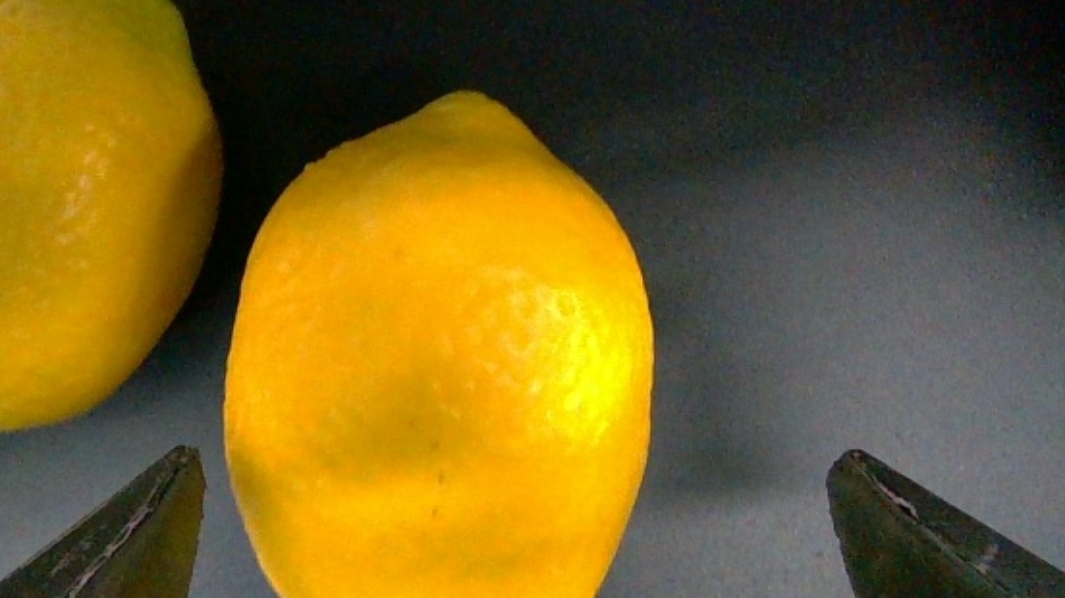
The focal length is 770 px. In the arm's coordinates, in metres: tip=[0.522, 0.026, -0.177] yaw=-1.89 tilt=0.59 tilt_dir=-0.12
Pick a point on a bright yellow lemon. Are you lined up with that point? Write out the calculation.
Bright yellow lemon: pixel (438, 394)
Going straight down, the gripper lands at: (508, 478)
Error right in the picture ≈ -0.008 m
Error up in the picture ≈ 0.012 m
Picture right, in the arm's axes = (cos(yaw), sin(yaw)) = (cos(-1.89), sin(-1.89)) = (-0.314, -0.949)
Picture up, in the arm's axes = (-sin(yaw), cos(yaw)) = (0.949, -0.314)
Move = error right × picture right + error up × picture up = -0.008 × (-0.314, -0.949) + 0.012 × (0.949, -0.314) = (0.014, 0.004) m
Target = tip + move = (0.522, 0.026) + (0.014, 0.004) = (0.536, 0.030) m
Length of the move = √(0.014² + 0.004²) = 0.015 m
Lined up (within 0.02 m)? 0.015 < 0.02, so yes
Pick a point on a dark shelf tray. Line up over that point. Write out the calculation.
Dark shelf tray: pixel (836, 220)
Going straight down, the gripper lands at: (508, 478)
Error right in the picture ≈ 0.058 m
Error up in the picture ≈ 0.041 m
Picture right, in the arm's axes = (cos(yaw), sin(yaw)) = (cos(-1.89), sin(-1.89)) = (-0.314, -0.949)
Picture up, in the arm's axes = (-sin(yaw), cos(yaw)) = (0.949, -0.314)
Move = error right × picture right + error up × picture up = 0.058 × (-0.314, -0.949) + 0.041 × (0.949, -0.314) = (0.021, -0.068) m
Target = tip + move = (0.522, 0.026) + (0.021, -0.068) = (0.543, -0.042) m
Length of the move = √(0.021² + (-0.068)²) = 0.071 m
Lined up before the move (within 0.02 m)? 0.071 ≥ 0.02, so no
